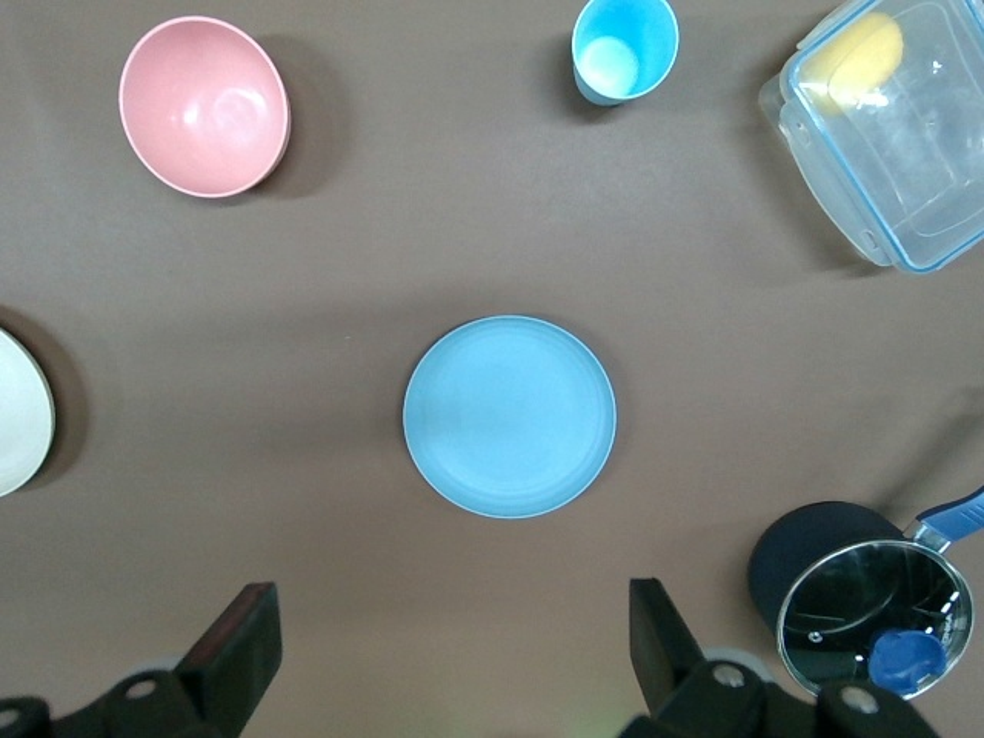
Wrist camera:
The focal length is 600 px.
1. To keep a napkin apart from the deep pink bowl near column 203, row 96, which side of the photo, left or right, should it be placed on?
right
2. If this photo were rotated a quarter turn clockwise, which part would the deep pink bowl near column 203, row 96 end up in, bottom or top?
top
